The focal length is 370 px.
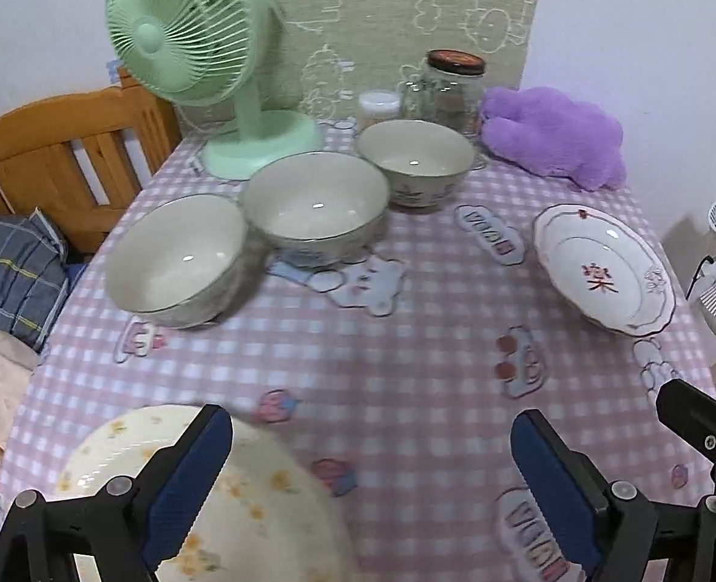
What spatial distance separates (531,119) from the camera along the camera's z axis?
0.420 metres

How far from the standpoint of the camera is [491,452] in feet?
0.768

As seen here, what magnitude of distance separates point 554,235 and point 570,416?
19.1 cm

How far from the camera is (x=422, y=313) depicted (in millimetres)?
309

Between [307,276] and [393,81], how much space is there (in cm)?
33.7

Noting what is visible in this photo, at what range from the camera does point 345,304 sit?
0.314 meters

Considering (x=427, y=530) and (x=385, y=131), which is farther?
(x=385, y=131)

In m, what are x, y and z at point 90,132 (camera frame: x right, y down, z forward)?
(-0.511, -0.307, 0.530)

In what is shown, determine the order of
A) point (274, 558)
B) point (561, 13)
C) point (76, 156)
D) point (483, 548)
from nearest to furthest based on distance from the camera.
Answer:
point (274, 558), point (483, 548), point (561, 13), point (76, 156)

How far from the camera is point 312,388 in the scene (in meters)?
0.267

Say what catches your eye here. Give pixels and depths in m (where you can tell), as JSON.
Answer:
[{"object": "green desk fan", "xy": [202, 46], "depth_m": 0.262}, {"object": "glass jar", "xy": [452, 88]}, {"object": "purple plush", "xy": [555, 137], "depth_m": 0.408}]

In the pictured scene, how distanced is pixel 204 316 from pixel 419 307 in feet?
0.571

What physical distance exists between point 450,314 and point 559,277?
0.128m

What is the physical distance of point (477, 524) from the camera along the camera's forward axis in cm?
20.2

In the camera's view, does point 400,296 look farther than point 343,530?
Yes

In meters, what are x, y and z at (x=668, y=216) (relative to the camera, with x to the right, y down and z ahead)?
(0.618, -0.158, 0.545)

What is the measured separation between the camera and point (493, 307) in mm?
313

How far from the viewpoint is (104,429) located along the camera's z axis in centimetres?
19.5
